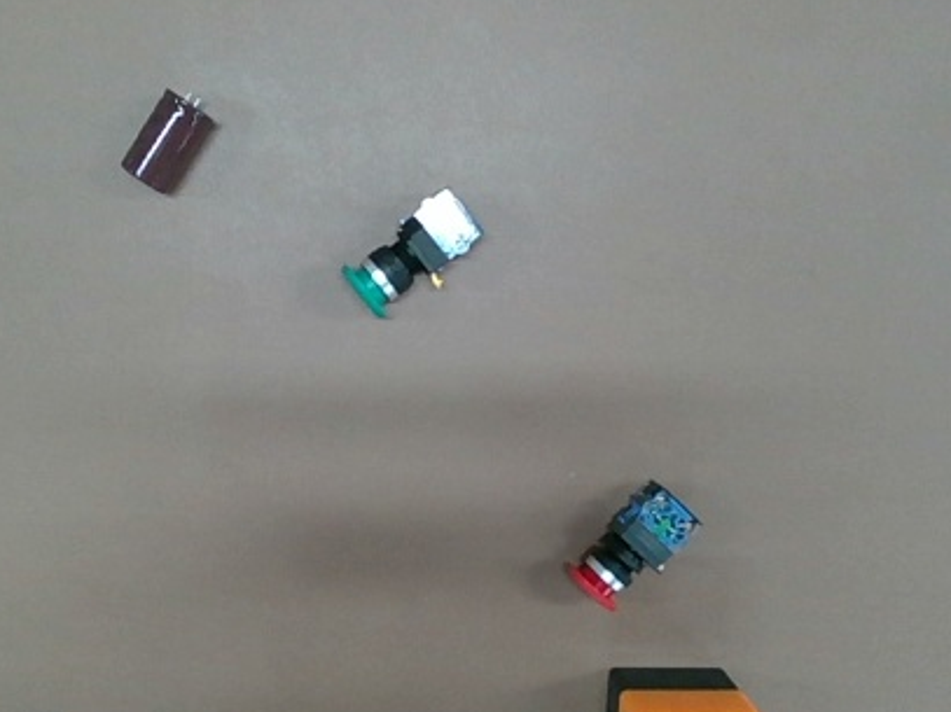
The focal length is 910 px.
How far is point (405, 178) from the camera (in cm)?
52.7
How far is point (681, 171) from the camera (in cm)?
52.6
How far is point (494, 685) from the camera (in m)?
0.585
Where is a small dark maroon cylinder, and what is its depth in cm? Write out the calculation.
Position in the image: (160, 159)
Edge pixels: (145, 180), (194, 101)
Size in the image = √((194 - 145)² + (180 - 101)²) = 93 px
True size ≈ 5.2 cm
Distance from the camera = focal length × true size / size in the image = 910 × 5.2 / 93 = 50.9 cm
